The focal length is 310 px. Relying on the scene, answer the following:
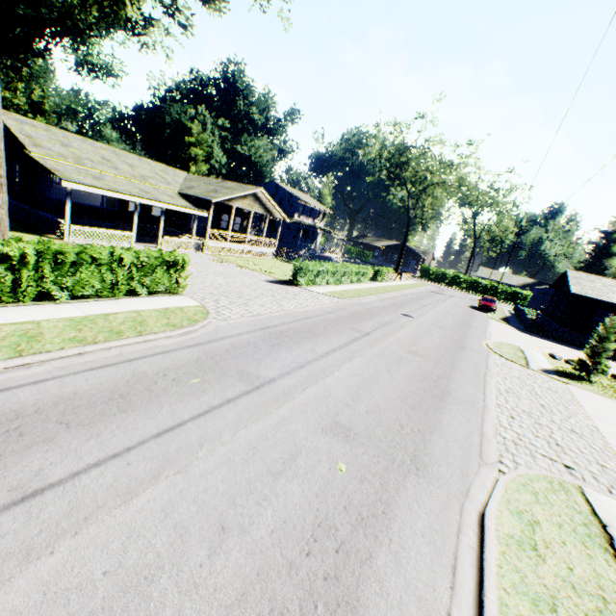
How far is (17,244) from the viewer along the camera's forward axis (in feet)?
27.7

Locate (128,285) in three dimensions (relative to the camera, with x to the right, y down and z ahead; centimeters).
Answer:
(-714, -90, 1226)

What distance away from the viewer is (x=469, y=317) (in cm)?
2870

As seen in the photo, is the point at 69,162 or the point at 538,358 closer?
the point at 538,358

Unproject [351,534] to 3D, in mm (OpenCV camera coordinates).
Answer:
(645, 3340, 4539)

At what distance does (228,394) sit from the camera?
23.7 feet

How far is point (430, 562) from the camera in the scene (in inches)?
174

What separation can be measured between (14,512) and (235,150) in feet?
215

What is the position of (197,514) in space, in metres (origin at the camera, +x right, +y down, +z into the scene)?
(-1.52, 2.85, 4.25)

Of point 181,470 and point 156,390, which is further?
point 156,390

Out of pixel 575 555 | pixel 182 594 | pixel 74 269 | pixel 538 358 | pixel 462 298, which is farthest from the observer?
pixel 462 298

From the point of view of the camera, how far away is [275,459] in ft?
18.3

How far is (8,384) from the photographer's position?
5.78 m

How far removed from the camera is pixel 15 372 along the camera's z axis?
618 cm

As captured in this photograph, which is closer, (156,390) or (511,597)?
(511,597)

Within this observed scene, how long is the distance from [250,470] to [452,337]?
1678 cm

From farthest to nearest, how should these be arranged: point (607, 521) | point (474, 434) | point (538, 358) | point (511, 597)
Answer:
point (538, 358)
point (474, 434)
point (607, 521)
point (511, 597)

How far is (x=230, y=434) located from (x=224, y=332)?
522 centimetres

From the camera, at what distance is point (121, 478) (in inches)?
177

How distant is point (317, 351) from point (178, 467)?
6.68 m

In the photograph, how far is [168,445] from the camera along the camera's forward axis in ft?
17.4

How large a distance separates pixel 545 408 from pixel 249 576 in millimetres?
11813

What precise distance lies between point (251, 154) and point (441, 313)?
46.9m
